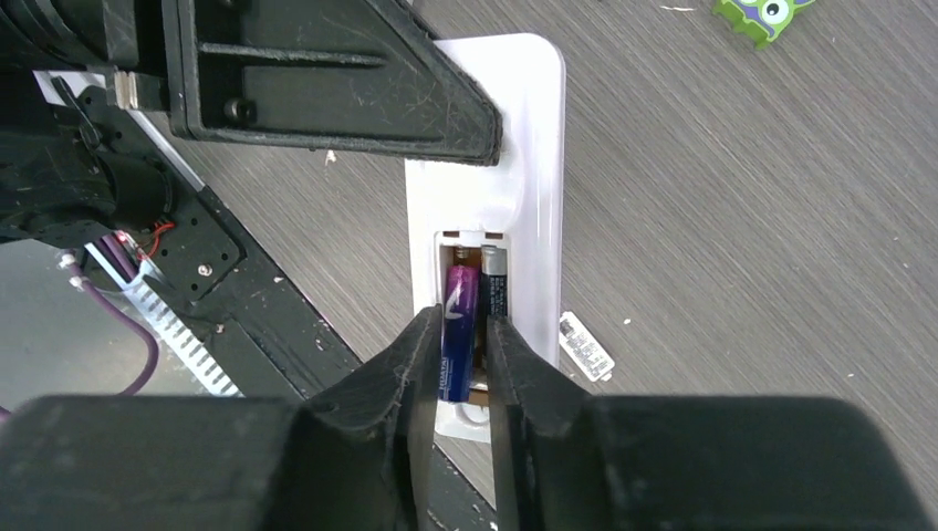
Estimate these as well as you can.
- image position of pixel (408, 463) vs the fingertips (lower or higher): Lower.
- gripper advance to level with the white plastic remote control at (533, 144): 1 in.
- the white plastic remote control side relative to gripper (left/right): Right.
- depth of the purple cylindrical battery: 6 in.
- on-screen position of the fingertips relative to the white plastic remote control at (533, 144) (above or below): Below.
